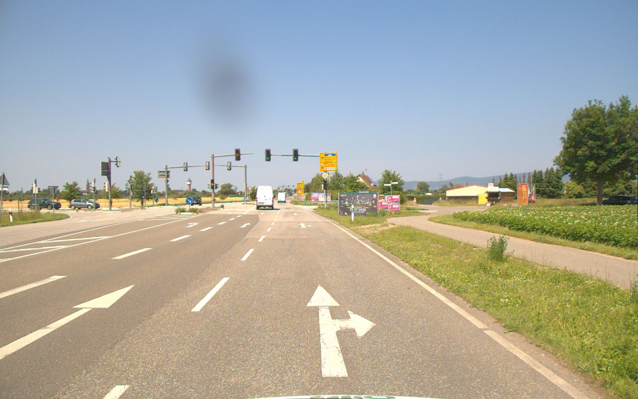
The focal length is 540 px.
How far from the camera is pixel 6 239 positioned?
2007 cm

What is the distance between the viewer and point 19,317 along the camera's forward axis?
22.5ft

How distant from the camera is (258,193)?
60971 millimetres

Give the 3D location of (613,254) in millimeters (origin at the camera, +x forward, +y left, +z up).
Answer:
(15475, -8349, -1600)

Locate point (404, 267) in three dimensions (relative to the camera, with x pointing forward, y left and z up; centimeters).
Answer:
(1186, -177, -150)

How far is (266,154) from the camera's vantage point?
63776mm

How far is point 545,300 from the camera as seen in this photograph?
6.57 metres

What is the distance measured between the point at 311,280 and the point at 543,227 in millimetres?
17096

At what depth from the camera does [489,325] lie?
6491 millimetres

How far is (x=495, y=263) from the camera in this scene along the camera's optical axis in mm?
12560

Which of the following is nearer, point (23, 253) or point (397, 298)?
point (397, 298)

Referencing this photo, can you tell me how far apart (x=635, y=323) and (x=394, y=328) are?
2.68 m

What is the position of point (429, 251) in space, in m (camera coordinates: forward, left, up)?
(15.45, -3.03, -1.50)

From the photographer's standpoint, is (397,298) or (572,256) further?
(572,256)

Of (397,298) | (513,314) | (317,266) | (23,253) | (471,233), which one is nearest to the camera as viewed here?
(513,314)

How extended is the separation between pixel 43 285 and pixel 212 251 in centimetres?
631

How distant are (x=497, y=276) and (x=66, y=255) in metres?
10.7

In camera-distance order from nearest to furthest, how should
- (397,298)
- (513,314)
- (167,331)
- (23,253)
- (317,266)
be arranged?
(167,331)
(513,314)
(397,298)
(317,266)
(23,253)

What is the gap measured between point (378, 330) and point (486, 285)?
2739mm

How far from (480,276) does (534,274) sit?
1169 mm

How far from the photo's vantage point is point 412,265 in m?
12.2

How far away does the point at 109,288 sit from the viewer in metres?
9.07

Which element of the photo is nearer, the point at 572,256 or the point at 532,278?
the point at 532,278
